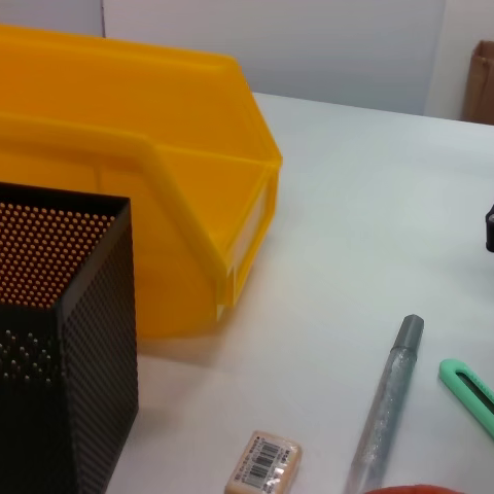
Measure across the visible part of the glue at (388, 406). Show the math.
Physical size ≈ 1.5 cm
Edges: (373, 402), (402, 411)
Size in the image = √((402 - 373)² + (411 - 402)²) = 30 px
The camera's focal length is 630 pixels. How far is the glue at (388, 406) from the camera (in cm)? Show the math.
Distance = focal length × physical size / size in the image = 630 × 1.5 / 30 = 31.5 cm
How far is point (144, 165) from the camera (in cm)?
26.6
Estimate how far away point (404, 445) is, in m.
0.289
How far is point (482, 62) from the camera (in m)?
2.365
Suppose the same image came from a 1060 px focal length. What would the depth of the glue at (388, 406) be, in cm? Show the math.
Distance = focal length × physical size / size in the image = 1060 × 1.5 / 30 = 53.0 cm
